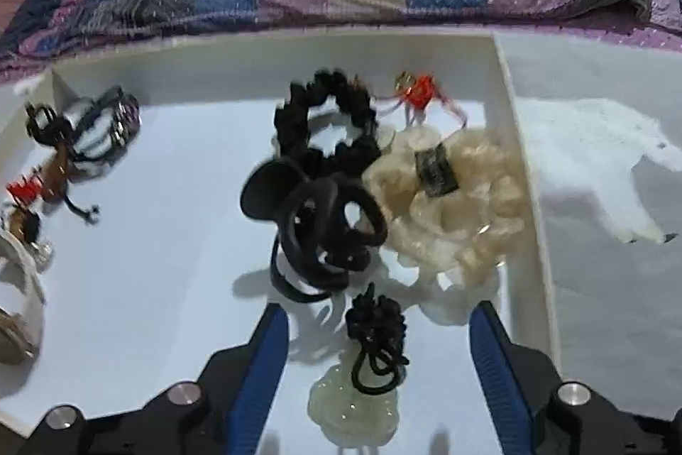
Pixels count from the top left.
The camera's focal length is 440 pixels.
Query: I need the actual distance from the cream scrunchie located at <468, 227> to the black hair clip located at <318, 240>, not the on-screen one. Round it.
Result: 6 centimetres.
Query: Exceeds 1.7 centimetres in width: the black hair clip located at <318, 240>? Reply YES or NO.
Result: YES.
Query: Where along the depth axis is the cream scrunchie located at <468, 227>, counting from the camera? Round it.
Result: 18 centimetres.
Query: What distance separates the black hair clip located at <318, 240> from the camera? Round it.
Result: 15 centimetres.
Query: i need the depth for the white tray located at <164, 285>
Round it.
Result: 18 centimetres.
